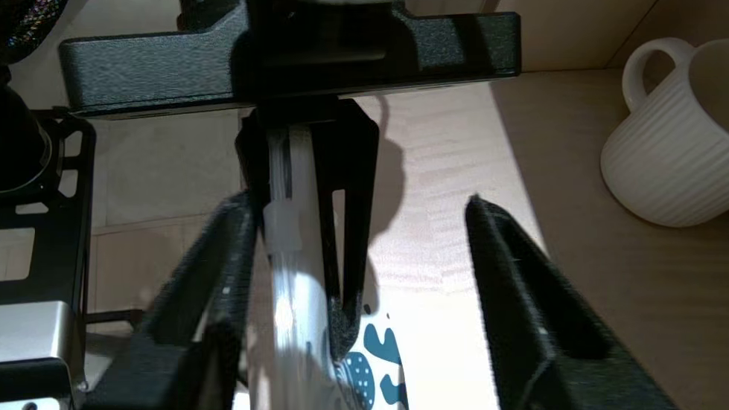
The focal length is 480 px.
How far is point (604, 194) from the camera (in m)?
0.353
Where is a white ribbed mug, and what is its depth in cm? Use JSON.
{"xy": [701, 132], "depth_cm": 27.4}
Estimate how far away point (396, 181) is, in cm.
34.9
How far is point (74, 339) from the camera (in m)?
0.435
